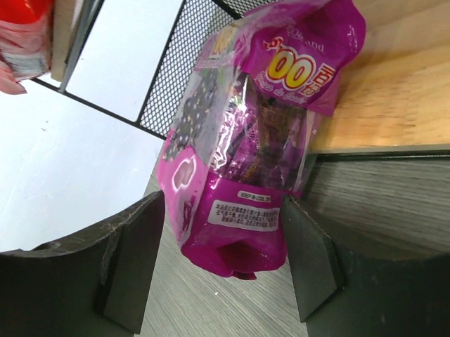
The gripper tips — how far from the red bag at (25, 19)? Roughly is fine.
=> Roughly 11 cm.
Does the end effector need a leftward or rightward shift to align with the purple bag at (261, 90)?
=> That's right.
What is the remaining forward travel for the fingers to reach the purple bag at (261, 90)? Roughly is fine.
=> Approximately 4 cm.
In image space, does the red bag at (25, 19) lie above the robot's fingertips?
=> Yes.
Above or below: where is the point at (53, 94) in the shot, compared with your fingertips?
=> The point at (53, 94) appears above the fingertips in the shot.
